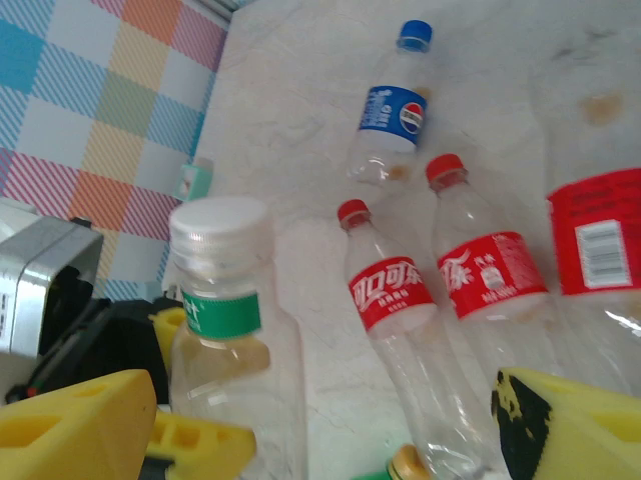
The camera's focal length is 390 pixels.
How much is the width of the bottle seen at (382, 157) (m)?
About 0.054 meters

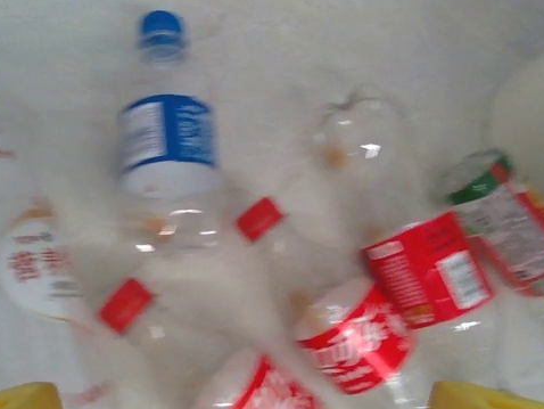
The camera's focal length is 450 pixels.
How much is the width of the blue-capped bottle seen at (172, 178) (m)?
About 0.054 meters

